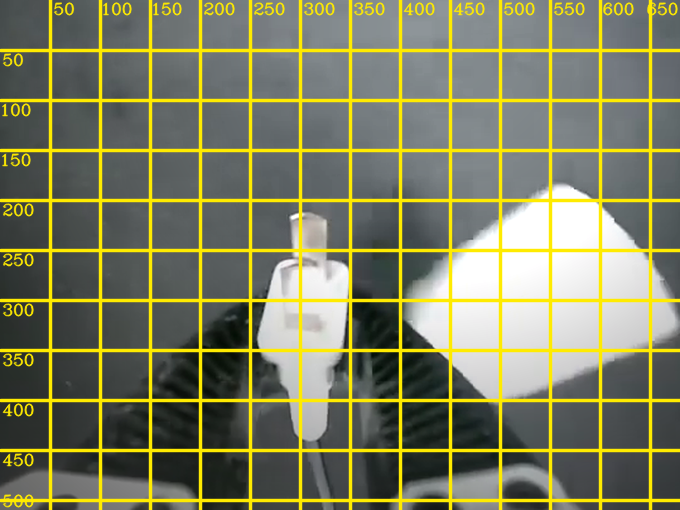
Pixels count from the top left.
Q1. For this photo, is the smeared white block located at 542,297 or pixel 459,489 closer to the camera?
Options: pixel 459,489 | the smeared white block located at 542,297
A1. pixel 459,489

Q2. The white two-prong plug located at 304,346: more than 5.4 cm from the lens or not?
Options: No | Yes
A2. Yes

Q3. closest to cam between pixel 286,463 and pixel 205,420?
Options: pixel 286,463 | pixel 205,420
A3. pixel 205,420

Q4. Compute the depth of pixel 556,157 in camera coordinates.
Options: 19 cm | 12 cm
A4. 12 cm

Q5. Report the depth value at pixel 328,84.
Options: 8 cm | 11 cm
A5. 11 cm

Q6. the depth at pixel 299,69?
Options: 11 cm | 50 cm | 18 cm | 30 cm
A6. 11 cm

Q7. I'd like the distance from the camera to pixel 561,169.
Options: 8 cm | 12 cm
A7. 12 cm

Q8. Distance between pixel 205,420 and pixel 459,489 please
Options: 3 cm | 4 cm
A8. 4 cm

